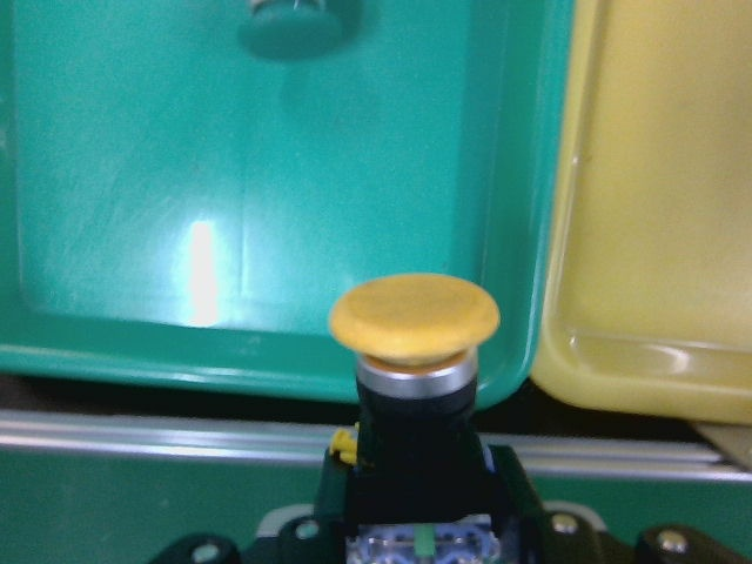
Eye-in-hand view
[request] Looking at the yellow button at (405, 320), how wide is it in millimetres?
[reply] 43mm
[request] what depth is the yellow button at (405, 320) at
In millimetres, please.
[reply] 131mm
